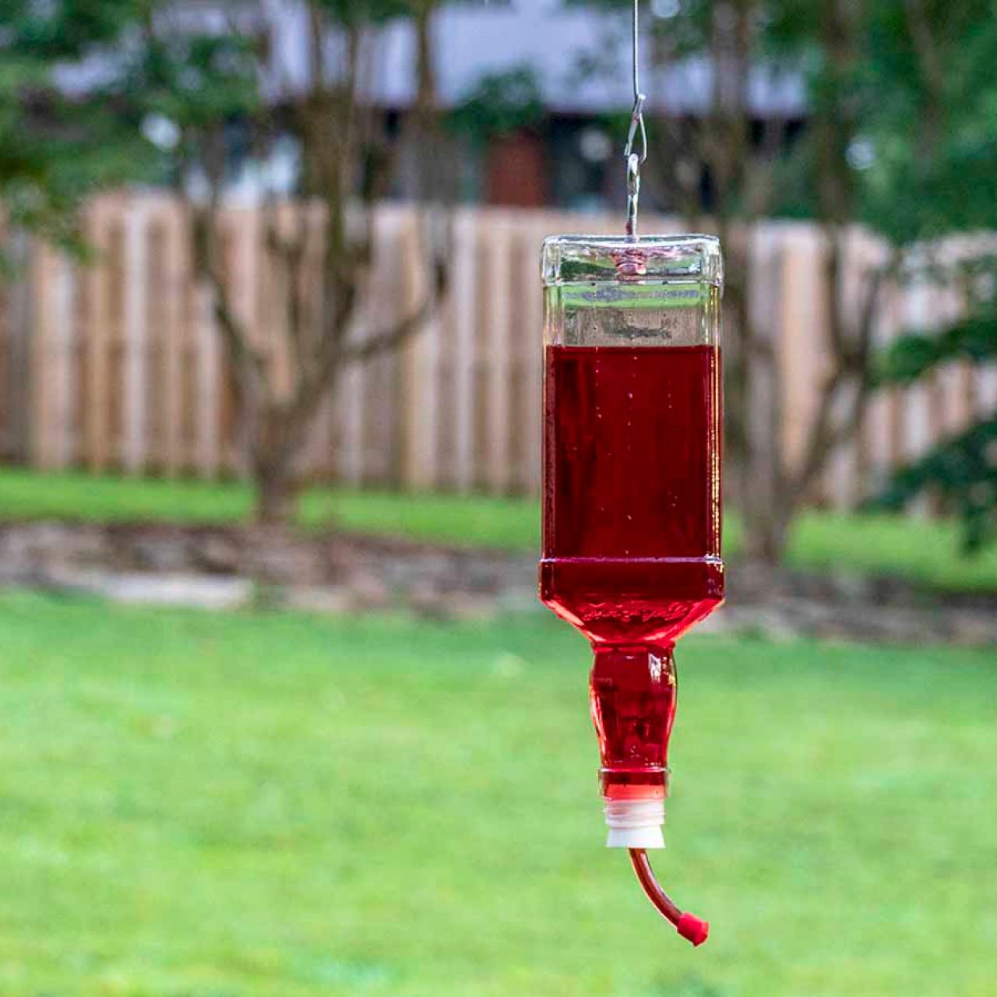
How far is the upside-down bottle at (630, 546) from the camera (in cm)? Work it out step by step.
Edge pixels: (683, 234), (683, 938)
Actual size ~ 37.6 cm
Size in pixels = 938 - 234 = 704 px
Focal length ~ 2270 px
Depth = focal length * actual size / size in pixels = 2270 * 37.6 / 704 = 121.2 cm
